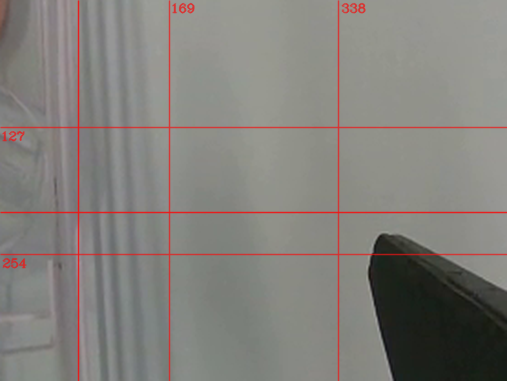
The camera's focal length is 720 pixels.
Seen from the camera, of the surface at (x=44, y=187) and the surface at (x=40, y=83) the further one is the surface at (x=40, y=83).
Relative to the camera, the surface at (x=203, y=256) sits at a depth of 312 mm.
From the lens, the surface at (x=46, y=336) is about 306 mm away.
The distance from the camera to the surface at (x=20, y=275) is 311 mm.
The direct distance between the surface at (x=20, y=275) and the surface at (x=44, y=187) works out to 63 mm.
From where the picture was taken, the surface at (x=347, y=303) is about 308 mm away.
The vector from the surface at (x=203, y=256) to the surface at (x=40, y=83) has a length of 112 mm.
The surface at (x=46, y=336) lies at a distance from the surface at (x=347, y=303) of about 131 mm.
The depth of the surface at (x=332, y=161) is 319 mm.
